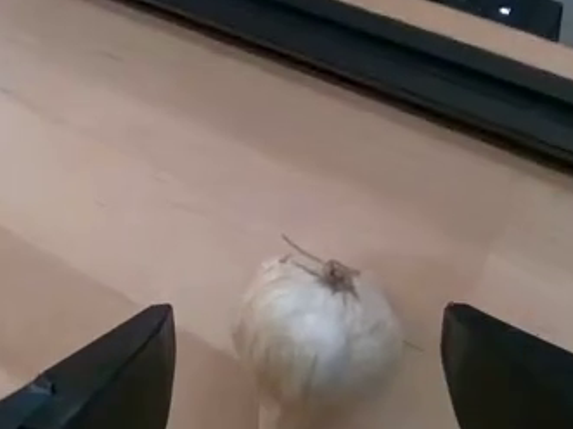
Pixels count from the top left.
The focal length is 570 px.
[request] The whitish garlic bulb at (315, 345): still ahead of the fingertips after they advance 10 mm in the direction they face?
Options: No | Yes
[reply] Yes
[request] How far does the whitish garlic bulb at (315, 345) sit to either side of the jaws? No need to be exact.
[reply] 4 mm to the right
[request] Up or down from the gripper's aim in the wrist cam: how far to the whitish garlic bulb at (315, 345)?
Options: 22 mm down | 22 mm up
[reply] 22 mm down
